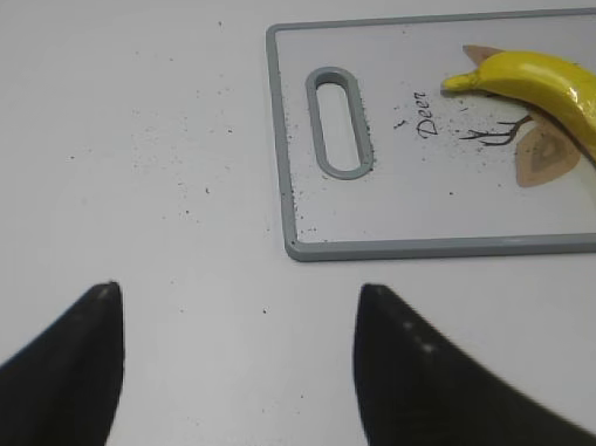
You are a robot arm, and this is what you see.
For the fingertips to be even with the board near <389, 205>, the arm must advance 10.0 inches.
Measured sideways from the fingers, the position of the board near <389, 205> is 4.1 inches to the right.
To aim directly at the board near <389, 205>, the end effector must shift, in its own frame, down.
